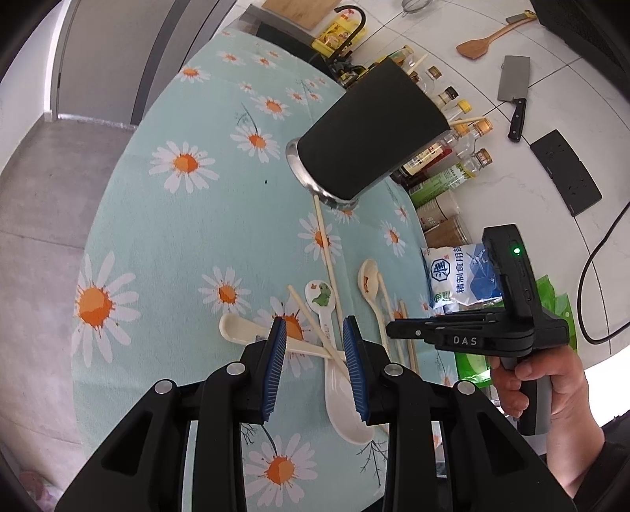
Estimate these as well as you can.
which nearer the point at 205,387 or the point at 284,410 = the point at 205,387
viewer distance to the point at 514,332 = 5.0 inches
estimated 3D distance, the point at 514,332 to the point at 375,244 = 8.2 inches
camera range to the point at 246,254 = 7.1 inches
